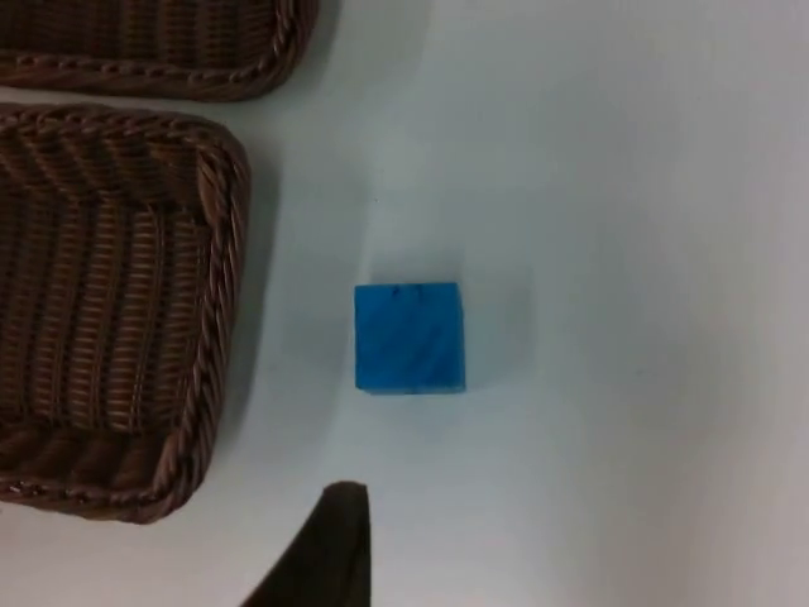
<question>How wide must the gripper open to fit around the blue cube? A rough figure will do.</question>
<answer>50 mm</answer>
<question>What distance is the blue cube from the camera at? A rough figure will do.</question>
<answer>360 mm</answer>
